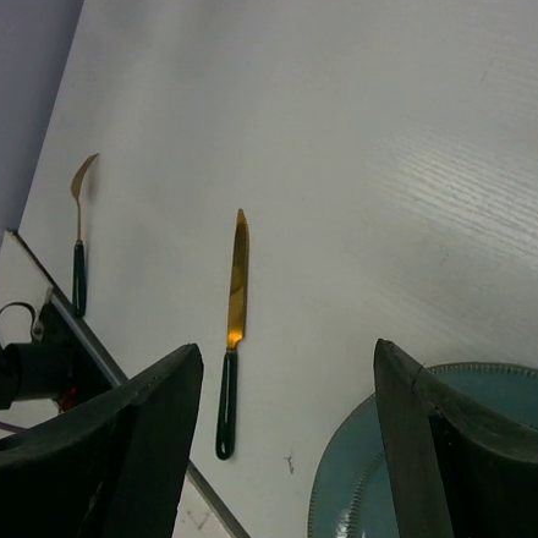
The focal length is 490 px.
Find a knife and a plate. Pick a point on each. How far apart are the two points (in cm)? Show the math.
Knife: pixel (237, 295), depth: about 37.6 cm
Plate: pixel (352, 527), depth: about 28.5 cm
Difference in the image plane: about 15.8 cm
Depth difference = 37.6 - 28.5 = 9.1 cm
Distance = sqrt(difference in the image plane^2 + depth difference^2) = sqrt(15.8^2 + 9.1^2) = 18.2 cm
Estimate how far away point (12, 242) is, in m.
0.684
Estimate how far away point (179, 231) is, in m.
0.439
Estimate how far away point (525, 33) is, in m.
0.246
